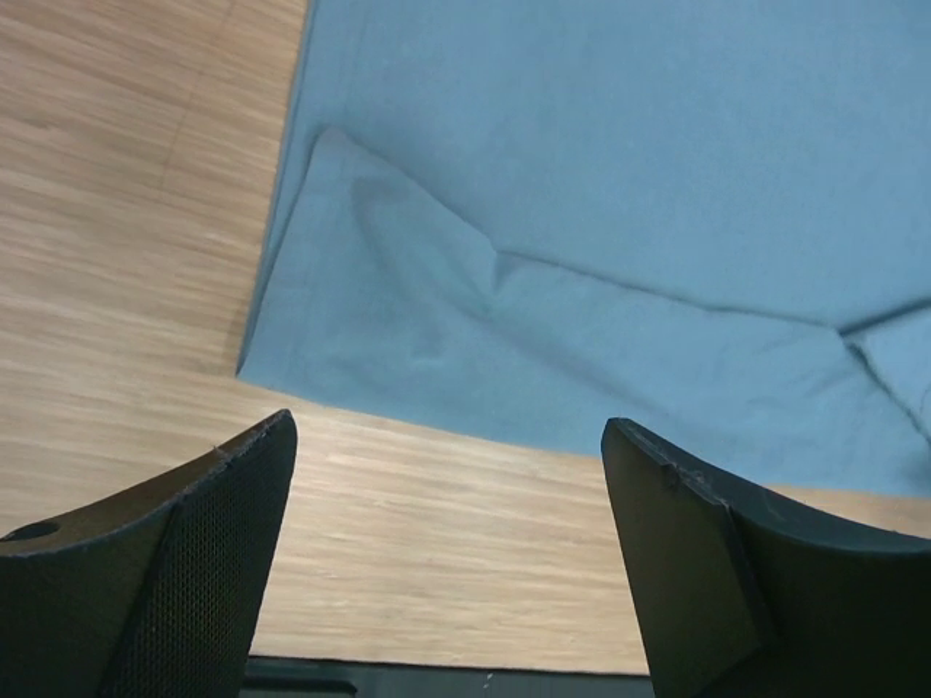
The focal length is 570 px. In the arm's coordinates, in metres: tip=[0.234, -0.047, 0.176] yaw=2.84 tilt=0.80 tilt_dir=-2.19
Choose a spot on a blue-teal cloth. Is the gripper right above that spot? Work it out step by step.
Blue-teal cloth: pixel (560, 217)
Going straight down, the gripper lands at: (361, 348)
Offset right in the picture ≈ 0.116 m
Offset up in the picture ≈ 0.073 m
Picture right, in the arm's axes = (cos(yaw), sin(yaw)) = (cos(2.84), sin(2.84)) = (-0.955, 0.297)
Picture up, in the arm's axes = (-sin(yaw), cos(yaw)) = (-0.297, -0.955)
Move = offset right × picture right + offset up × picture up = 0.116 × (-0.955, 0.297) + 0.073 × (-0.297, -0.955) = (-0.132, -0.035) m
Goal = tip + move = (0.234, -0.047) + (-0.132, -0.035) = (0.102, -0.082) m
Length of the move = √((-0.132)² + (-0.035)²) = 0.137 m
Lined up (within 0.02 m)? 0.137 ≥ 0.02, so no
